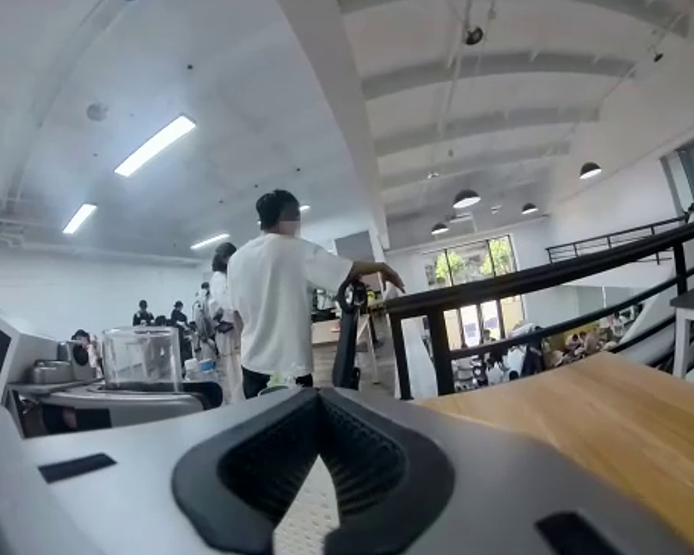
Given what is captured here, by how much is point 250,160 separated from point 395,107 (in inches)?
101.79

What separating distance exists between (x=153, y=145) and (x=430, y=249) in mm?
6488

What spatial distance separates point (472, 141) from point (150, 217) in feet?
23.955

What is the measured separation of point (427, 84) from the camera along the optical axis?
2591 millimetres

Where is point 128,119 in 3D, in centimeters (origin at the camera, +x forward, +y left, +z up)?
(177.9, 265.2, 200.8)

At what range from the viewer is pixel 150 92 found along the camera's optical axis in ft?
5.257

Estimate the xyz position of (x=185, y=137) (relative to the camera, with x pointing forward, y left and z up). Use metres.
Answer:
(2.537, 2.277, 2.041)

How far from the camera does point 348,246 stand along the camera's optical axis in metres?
5.536

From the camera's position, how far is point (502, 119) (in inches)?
139.25

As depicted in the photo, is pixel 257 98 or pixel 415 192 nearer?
pixel 257 98

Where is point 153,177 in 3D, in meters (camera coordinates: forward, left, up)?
(3.054, 3.375, 1.797)

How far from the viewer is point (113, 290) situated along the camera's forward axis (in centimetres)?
374.7

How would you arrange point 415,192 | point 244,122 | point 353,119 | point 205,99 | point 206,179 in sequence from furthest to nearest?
point 415,192
point 206,179
point 244,122
point 205,99
point 353,119

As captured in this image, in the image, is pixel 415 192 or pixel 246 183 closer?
pixel 246 183

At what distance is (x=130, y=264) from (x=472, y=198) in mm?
7565

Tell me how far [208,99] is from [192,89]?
0.251 meters

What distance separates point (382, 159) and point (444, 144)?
50.57 inches

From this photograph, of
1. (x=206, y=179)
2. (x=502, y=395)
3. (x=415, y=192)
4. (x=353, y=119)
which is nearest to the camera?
(x=502, y=395)

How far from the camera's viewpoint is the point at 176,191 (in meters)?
3.716

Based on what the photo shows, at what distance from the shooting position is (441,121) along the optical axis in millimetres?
3511

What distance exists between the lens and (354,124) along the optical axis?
1379 millimetres

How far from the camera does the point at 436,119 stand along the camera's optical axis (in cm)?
351.3

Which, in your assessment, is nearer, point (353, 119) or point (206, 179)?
point (353, 119)
